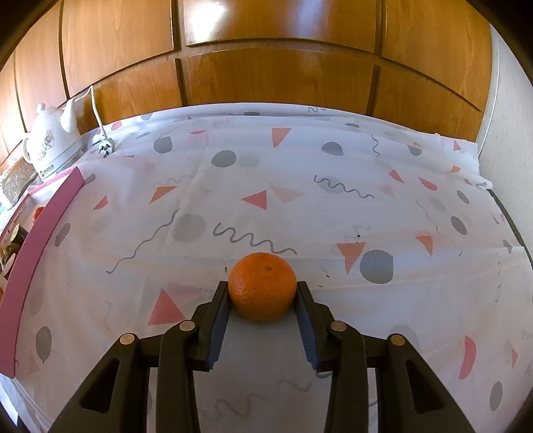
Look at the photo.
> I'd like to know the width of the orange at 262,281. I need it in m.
0.037 meters
